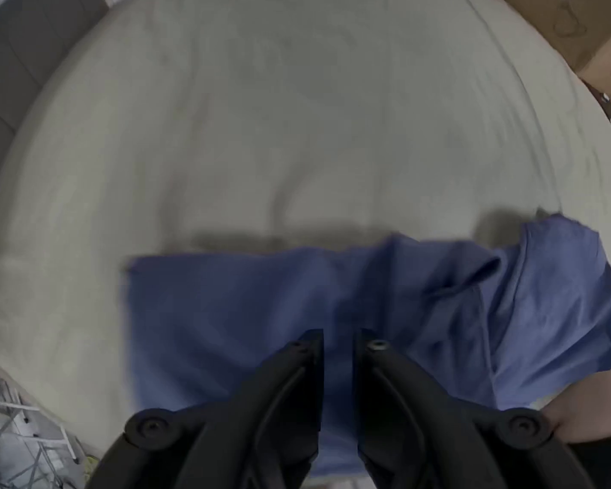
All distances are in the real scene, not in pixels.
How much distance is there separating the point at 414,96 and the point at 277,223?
0.179 metres

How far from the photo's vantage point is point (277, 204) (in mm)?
169

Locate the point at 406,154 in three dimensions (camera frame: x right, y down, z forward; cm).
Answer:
(8.0, -7.2, 17.5)

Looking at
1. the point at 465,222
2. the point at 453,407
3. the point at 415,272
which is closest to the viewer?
the point at 453,407

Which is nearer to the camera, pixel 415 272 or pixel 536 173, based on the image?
pixel 415 272

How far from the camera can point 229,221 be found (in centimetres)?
16.8

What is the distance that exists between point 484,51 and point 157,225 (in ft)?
1.543

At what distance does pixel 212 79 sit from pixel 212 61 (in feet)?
0.123

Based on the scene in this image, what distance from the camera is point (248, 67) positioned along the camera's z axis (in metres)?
0.205

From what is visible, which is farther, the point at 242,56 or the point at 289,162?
the point at 242,56

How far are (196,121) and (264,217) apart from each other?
0.389 feet

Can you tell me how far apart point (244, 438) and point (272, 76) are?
260 mm

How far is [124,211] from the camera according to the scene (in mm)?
174

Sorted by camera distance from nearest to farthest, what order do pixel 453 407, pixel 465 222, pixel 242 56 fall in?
pixel 453 407
pixel 465 222
pixel 242 56

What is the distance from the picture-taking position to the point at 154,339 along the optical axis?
0.152 meters

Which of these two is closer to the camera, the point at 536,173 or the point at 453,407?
the point at 453,407

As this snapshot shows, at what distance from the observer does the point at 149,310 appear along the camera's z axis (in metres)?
0.157

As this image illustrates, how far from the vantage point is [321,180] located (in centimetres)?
17.2

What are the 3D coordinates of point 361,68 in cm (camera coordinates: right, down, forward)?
(5.2, -17.9, 20.0)

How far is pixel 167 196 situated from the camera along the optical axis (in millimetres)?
175

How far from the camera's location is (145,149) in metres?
0.187

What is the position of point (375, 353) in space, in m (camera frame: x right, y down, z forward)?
(0.024, 0.040, 0.080)
